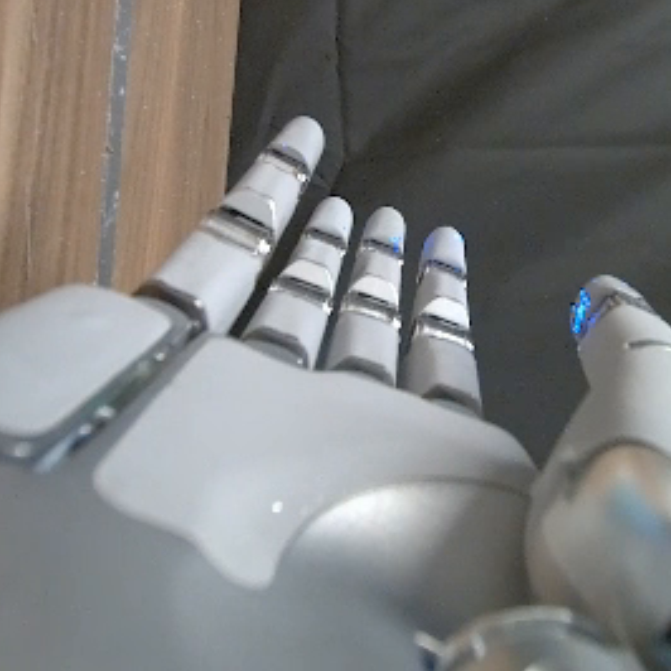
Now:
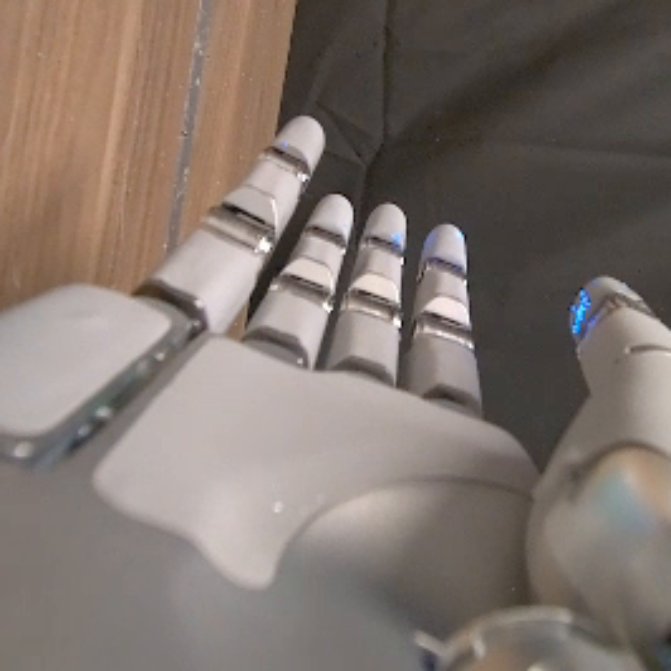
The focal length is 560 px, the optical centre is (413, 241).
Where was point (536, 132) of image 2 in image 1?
[503, 133]
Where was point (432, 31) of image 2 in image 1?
[386, 38]
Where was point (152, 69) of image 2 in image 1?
[56, 67]
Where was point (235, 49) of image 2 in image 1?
[169, 59]
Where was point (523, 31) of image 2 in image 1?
[480, 30]
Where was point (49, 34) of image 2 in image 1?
out of view
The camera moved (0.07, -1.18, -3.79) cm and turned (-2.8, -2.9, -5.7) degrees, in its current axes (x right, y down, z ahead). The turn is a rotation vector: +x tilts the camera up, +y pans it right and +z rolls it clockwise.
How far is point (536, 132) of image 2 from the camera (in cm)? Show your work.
Same point in image 1: (503, 133)
Lens distortion: small, but non-square pixels can throw off triangulation
Depth by eye: about 61.4 cm
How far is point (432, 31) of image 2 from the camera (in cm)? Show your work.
Same point in image 1: (386, 38)
Lens distortion: small, but non-square pixels can throw off triangulation
Depth by eye: about 59.2 cm
